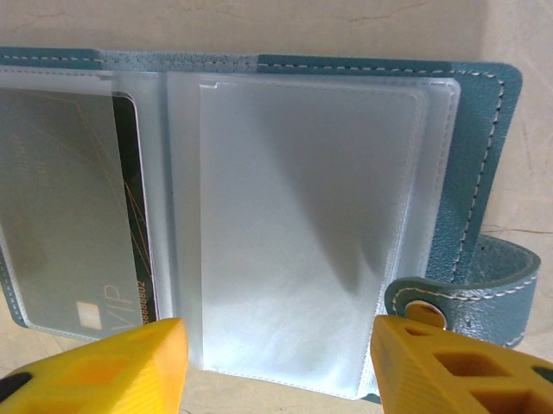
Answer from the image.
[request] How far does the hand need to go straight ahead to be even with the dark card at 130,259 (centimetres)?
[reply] 1.9
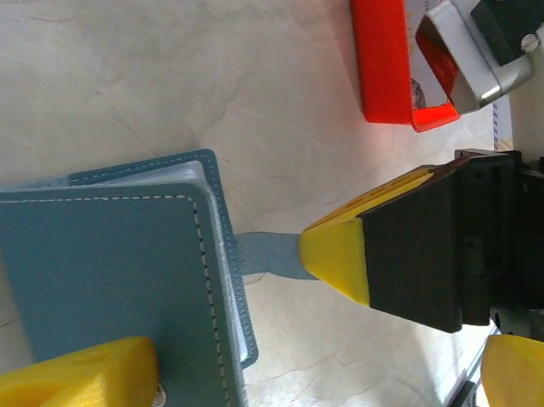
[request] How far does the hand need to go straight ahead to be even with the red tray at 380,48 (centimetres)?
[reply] 19.6
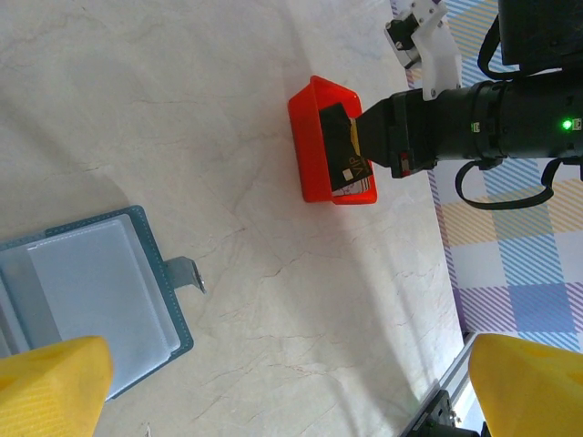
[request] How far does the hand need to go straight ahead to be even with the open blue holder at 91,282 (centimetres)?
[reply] 9.9
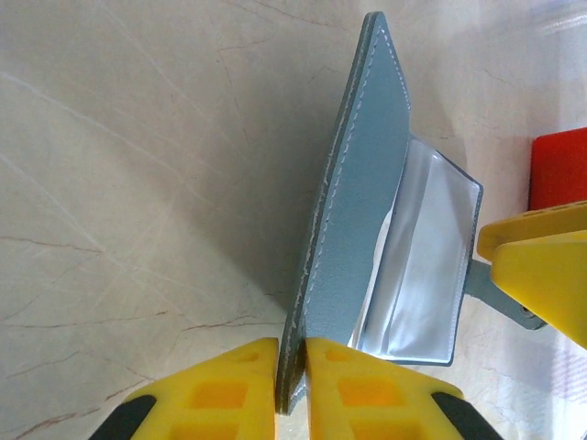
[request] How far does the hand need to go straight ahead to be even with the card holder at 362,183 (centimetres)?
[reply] 3.5
